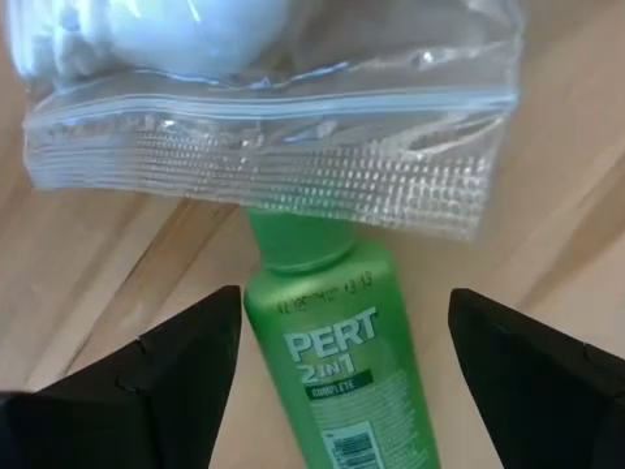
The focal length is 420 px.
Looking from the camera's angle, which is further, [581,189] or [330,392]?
[581,189]

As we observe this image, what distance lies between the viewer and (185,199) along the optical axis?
0.106 m

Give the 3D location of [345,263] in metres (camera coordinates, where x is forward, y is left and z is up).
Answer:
(0.093, -0.007, -0.006)

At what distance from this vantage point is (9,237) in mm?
98

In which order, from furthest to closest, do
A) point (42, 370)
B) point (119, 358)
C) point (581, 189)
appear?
point (581, 189)
point (42, 370)
point (119, 358)

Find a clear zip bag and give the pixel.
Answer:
(276, 111)

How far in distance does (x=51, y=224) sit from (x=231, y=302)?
0.048m

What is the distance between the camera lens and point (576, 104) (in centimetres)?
12.6

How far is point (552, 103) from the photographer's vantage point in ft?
0.407

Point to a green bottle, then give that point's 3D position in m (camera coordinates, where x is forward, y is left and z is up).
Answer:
[327, 345], at (0.093, -0.003, -0.025)

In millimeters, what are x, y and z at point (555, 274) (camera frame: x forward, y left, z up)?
(144, -82, -13)

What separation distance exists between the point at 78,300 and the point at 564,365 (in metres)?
0.107

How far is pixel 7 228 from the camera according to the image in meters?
0.098

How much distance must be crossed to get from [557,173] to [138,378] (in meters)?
0.130

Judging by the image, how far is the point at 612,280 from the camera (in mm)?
152

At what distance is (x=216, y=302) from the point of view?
9.2 centimetres

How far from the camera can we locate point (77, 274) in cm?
10.5

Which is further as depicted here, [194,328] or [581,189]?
[581,189]
